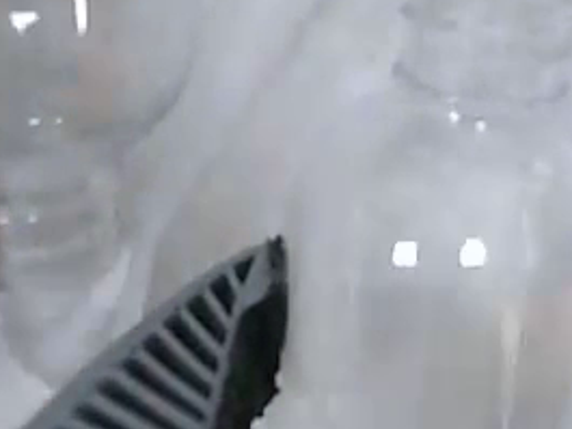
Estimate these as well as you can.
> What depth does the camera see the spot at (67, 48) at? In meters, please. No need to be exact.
about 0.13 meters
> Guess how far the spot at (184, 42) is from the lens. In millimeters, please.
about 131 millimeters
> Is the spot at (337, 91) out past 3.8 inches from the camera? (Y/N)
Y
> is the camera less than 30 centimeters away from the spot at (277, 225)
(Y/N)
Y
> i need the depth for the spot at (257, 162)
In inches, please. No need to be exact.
about 5 inches
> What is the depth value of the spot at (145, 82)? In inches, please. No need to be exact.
about 5 inches
